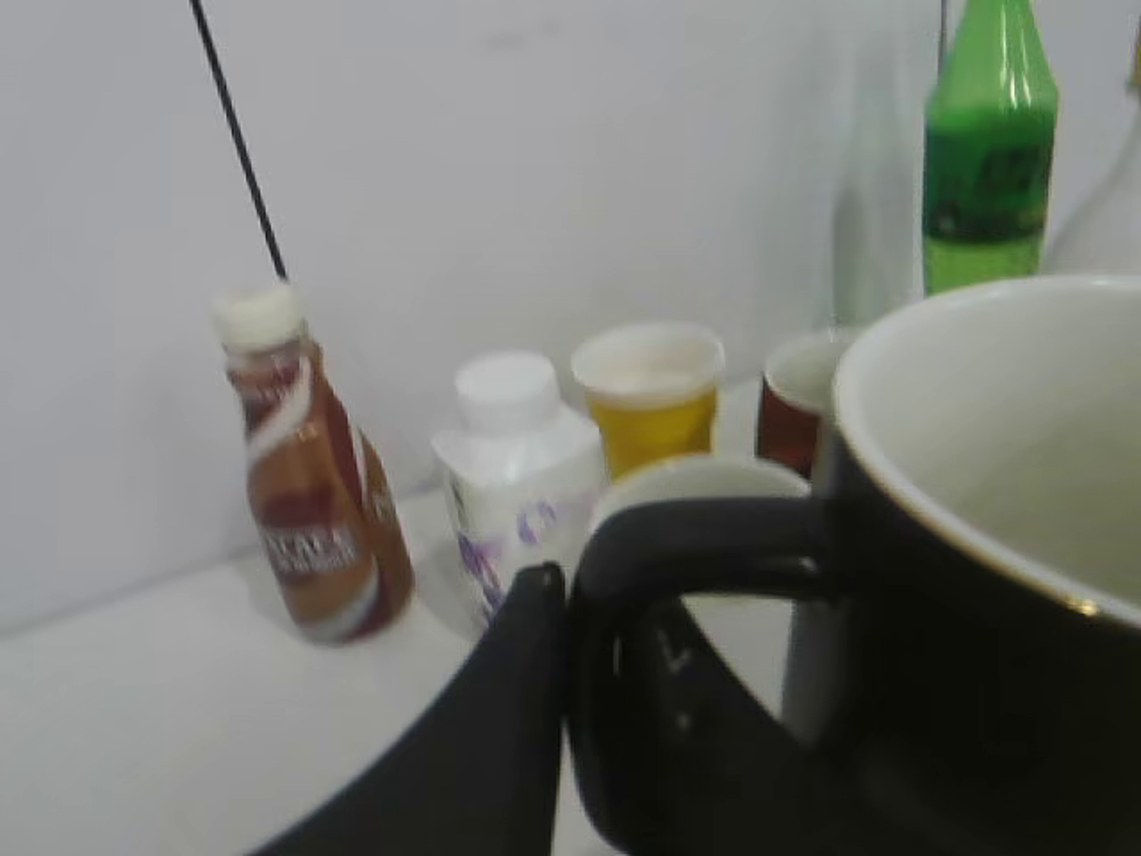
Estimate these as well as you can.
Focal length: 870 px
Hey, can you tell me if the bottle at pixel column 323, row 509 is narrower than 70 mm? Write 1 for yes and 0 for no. 1
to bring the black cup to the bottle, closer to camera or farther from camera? farther
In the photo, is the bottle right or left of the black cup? left
